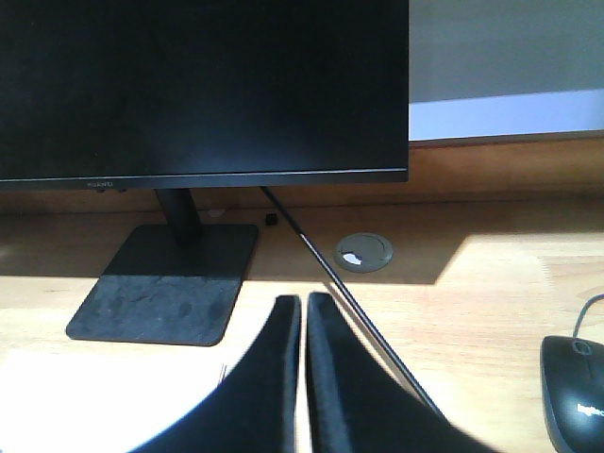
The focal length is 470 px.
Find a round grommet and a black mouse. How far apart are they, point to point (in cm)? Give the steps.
Round grommet: pixel (364, 253), depth ≈ 54.0 cm
Black mouse: pixel (576, 392), depth ≈ 34.3 cm
Gap in the image plane ≈ 15.1 cm
Depth gap = 54.0 - 34.3 = 19.7 cm
Total distance = sqrt(gap in the image plane^2 + depth gap^2) = sqrt(15.1^2 + 19.7^2) = 24.8 cm
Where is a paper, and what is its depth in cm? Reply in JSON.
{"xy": [94, 406], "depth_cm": 42.0}
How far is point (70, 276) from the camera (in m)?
0.579
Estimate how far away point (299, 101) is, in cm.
34.6
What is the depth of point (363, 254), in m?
0.539
